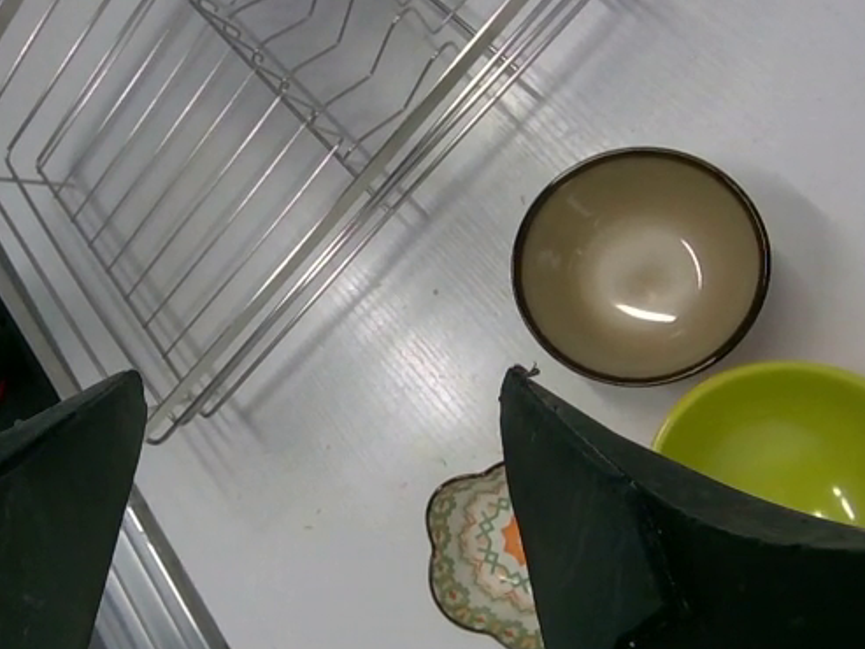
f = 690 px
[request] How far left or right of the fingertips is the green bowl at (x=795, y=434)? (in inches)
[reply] right by 8.0
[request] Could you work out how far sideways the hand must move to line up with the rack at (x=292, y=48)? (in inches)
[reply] left by 1.4
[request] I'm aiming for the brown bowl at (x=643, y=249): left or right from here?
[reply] right
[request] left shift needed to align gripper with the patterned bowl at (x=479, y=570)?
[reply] nope
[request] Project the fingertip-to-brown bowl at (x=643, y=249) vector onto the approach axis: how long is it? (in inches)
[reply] 6.9
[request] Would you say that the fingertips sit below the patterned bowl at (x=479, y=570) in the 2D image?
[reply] nope
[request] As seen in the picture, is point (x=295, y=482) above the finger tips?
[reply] nope
